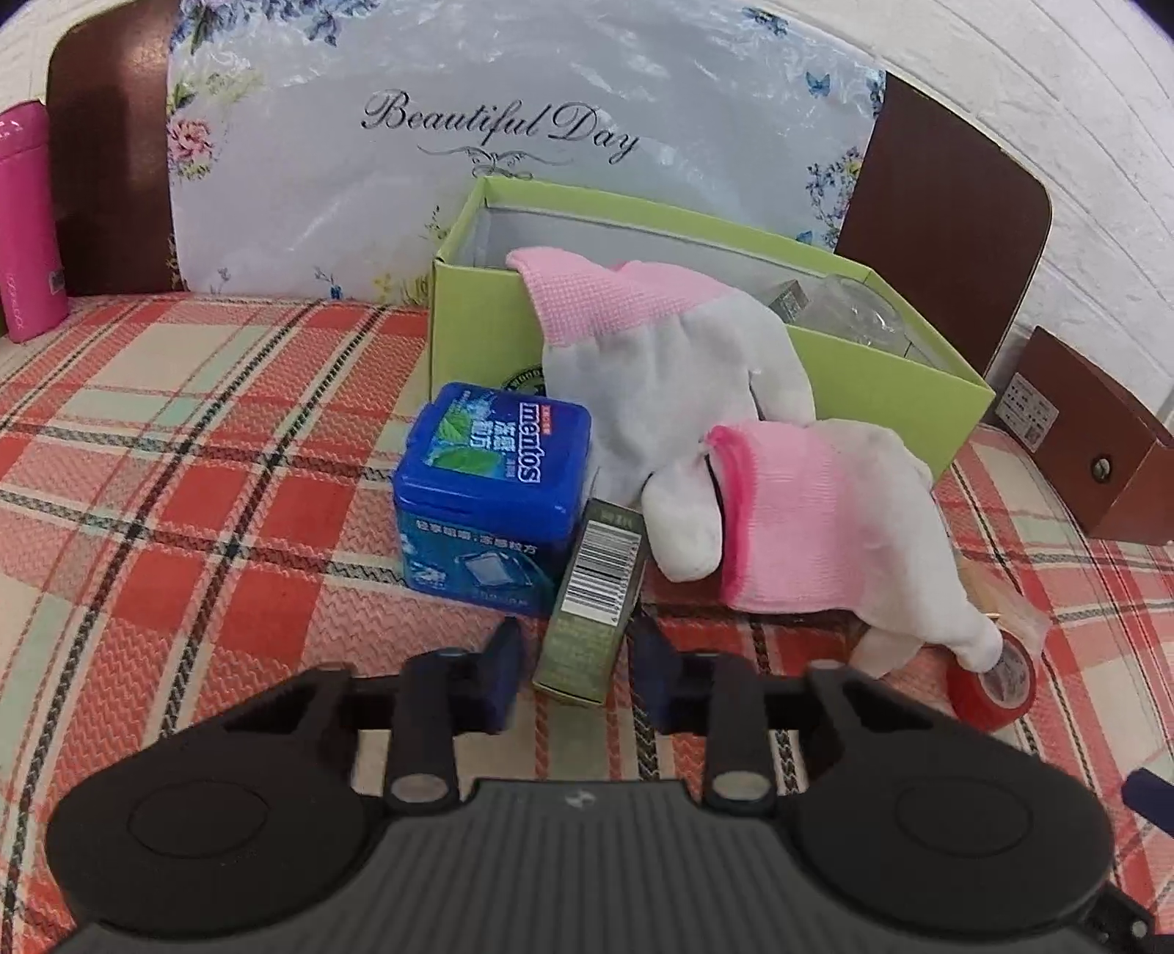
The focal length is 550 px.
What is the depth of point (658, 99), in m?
0.262
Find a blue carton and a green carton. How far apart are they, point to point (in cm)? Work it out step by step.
Blue carton: pixel (486, 485), depth ≈ 14.8 cm
Green carton: pixel (486, 336), depth ≈ 19.4 cm
Gap across the image ≈ 5.7 cm
Depth gap = 19.4 - 14.8 = 4.6 cm
Straight-line distance = sqrt(gap across the image^2 + depth gap^2) = sqrt(5.7^2 + 4.6^2) = 7.3 cm
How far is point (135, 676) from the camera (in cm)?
12.9
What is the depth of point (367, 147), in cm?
27.1
